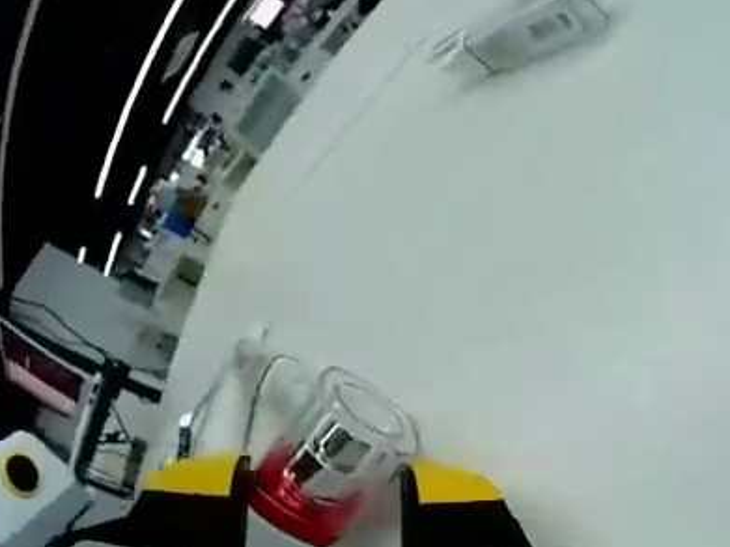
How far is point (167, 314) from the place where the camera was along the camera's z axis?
344.6cm

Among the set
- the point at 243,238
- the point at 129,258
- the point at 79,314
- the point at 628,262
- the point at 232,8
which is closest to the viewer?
the point at 628,262

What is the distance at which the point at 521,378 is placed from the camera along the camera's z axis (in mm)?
120

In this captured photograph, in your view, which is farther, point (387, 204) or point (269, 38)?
point (269, 38)

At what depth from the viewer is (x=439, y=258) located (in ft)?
0.62

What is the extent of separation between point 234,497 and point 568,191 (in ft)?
0.49

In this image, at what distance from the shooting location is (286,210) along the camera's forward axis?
1.642 ft

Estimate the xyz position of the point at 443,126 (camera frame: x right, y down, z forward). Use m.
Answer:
(0.054, -0.098, 0.249)

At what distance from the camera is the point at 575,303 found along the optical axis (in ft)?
0.38

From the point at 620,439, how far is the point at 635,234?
2.45 inches

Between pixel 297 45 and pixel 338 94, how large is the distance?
123.09 inches

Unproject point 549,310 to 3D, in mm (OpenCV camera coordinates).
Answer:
(63, 12, 123)

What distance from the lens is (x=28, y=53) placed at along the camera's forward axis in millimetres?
1961

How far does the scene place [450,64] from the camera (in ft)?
0.76

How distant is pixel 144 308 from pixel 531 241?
4.53m

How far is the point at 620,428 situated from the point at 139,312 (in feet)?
15.14

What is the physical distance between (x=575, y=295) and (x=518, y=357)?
0.03 metres

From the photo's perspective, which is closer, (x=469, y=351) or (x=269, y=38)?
(x=469, y=351)

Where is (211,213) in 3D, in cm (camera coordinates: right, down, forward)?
(-112.7, -45.2, 277.5)

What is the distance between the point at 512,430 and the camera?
11.2 cm

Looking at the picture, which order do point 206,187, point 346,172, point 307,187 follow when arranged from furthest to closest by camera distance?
point 206,187 > point 307,187 > point 346,172

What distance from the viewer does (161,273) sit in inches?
133.55

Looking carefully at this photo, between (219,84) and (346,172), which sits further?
(219,84)
